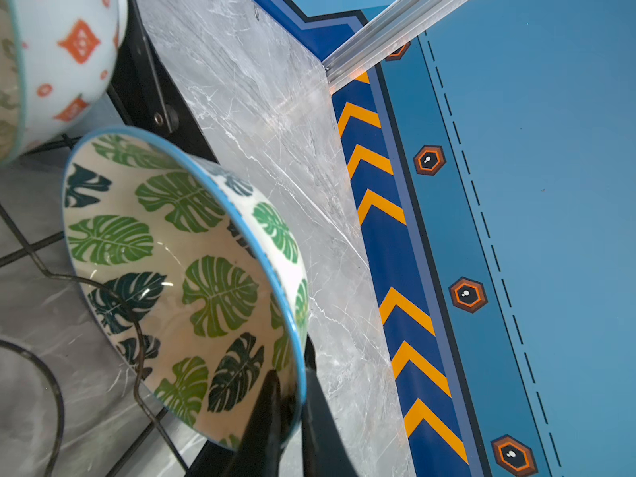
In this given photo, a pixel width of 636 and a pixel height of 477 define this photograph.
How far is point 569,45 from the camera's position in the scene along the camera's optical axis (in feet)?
1.16

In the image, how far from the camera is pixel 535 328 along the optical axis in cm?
37.4

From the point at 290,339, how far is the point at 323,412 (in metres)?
0.02

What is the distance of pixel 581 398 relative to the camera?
0.35 meters

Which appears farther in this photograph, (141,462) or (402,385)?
(402,385)

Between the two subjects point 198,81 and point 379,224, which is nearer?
point 198,81

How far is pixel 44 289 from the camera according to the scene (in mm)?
116

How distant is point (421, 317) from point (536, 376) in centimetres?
14.3

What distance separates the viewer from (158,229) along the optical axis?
0.12m

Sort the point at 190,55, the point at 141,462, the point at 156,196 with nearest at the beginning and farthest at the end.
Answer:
the point at 156,196
the point at 141,462
the point at 190,55

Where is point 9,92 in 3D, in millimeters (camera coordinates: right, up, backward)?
(-83, 36, -63)

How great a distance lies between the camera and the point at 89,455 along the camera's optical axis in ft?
0.39

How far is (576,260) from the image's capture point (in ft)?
1.16

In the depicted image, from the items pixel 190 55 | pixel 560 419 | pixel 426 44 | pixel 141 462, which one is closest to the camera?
pixel 141 462

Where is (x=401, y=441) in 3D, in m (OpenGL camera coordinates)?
(0.108, -0.251, -0.373)

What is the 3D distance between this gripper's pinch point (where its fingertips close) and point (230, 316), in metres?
0.05

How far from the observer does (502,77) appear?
1.278ft

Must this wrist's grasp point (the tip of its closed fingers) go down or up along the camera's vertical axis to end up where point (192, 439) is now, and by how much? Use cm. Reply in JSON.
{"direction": "down", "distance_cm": 6.5}

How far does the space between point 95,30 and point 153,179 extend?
1.80 inches

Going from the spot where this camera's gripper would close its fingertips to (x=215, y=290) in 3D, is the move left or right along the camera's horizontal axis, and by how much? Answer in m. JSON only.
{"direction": "left", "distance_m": 0.044}

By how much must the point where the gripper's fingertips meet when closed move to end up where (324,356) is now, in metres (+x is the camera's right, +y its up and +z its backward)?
(0.014, -0.065, -0.184)

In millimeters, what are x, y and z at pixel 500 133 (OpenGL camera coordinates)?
(248, 135, -392)

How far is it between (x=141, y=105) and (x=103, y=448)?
0.16m

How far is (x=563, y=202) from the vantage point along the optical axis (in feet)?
1.18

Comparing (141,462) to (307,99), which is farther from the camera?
(307,99)

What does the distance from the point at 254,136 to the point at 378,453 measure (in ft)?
1.18

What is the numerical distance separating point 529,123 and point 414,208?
0.557 feet
